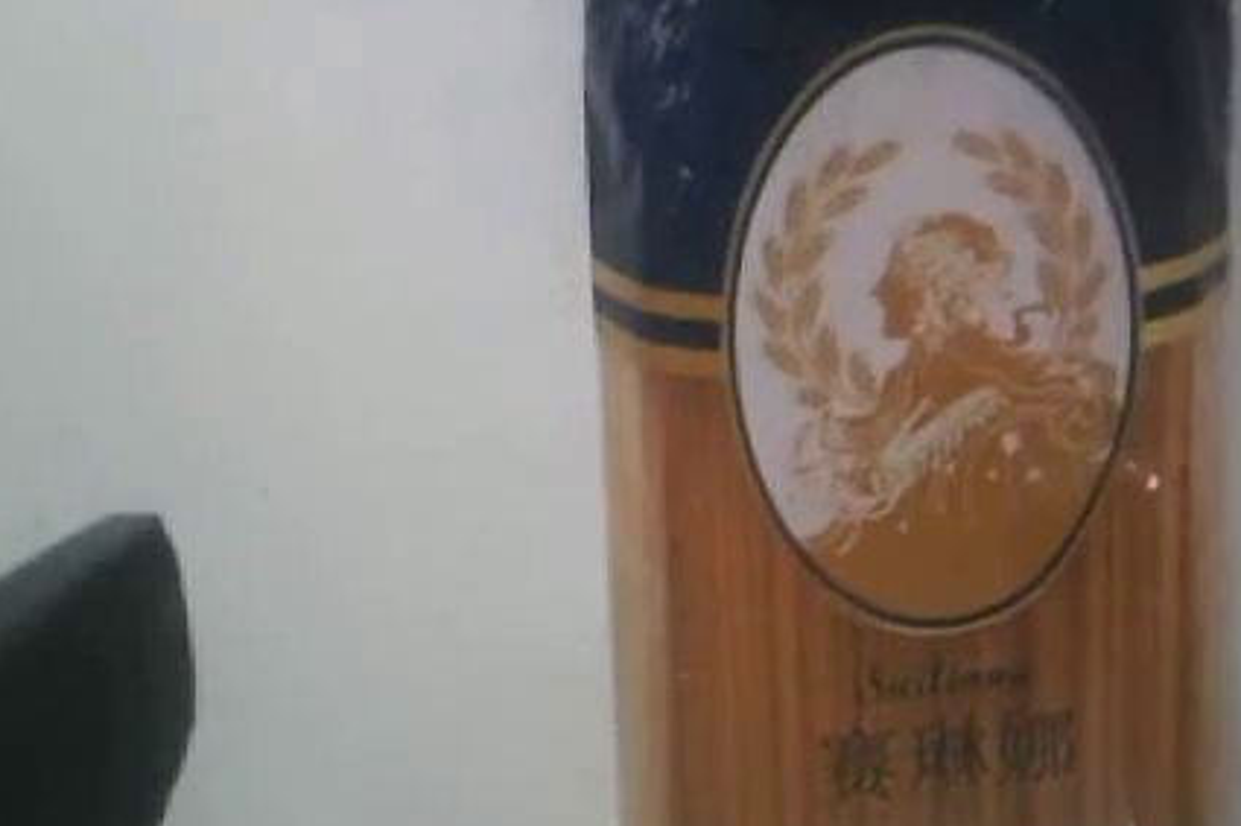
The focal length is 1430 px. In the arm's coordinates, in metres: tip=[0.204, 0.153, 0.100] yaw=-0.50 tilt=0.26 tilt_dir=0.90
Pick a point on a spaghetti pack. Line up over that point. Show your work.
Spaghetti pack: pixel (897, 380)
Spot straight below the gripper: (743, 481)
Error right in the picture ≈ 0.019 m
Error up in the picture ≈ 0.014 m
Picture right, in the arm's axes = (cos(yaw), sin(yaw)) = (cos(-0.50), sin(-0.50)) = (0.878, -0.479)
Picture up, in the arm's axes = (-sin(yaw), cos(yaw)) = (0.479, 0.878)
Move = error right * picture right + error up * picture up = 0.019 * (0.878, -0.479) + 0.014 * (0.479, 0.878) = (0.023, 0.003) m
Target = tip + move = (0.204, 0.153) + (0.023, 0.003) = (0.227, 0.156) m
Length of the move = sqrt(0.023^2 + 0.003^2) = 0.023 m
Lined up to begin with (within 0.02 m)? 0.023 >= 0.02, so no
